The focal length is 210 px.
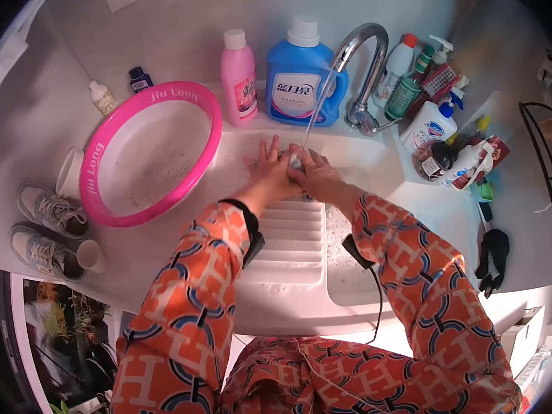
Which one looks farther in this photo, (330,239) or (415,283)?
(330,239)

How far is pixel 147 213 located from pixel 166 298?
18.4cm

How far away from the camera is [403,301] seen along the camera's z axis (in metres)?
0.206

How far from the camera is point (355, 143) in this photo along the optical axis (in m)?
0.546

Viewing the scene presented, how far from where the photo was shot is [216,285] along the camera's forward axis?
20.6 centimetres

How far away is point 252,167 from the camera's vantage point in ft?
1.467

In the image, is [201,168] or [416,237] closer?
[416,237]

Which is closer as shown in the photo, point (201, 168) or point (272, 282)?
point (201, 168)

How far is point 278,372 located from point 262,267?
206 millimetres

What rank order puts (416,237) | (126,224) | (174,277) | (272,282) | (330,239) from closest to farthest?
1. (174,277)
2. (416,237)
3. (126,224)
4. (272,282)
5. (330,239)

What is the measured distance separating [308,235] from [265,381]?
0.964ft

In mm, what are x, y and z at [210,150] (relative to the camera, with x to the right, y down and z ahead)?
(-110, -96, 339)

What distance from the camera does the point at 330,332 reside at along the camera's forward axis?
1.107ft

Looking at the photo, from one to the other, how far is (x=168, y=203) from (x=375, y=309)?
0.425 m

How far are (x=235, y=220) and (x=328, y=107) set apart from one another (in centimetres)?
34.9

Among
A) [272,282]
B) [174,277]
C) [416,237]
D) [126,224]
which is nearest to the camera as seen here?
[174,277]

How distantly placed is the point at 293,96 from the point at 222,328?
1.427 ft

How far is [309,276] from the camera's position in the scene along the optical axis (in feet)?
1.255

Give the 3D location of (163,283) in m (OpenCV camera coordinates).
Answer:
(-0.110, 0.075, 0.176)

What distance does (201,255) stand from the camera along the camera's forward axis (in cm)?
20.9

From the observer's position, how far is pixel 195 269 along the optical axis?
19.4 cm

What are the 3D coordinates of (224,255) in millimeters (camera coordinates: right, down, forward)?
(-58, 55, 233)

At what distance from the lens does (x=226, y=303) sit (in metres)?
0.207
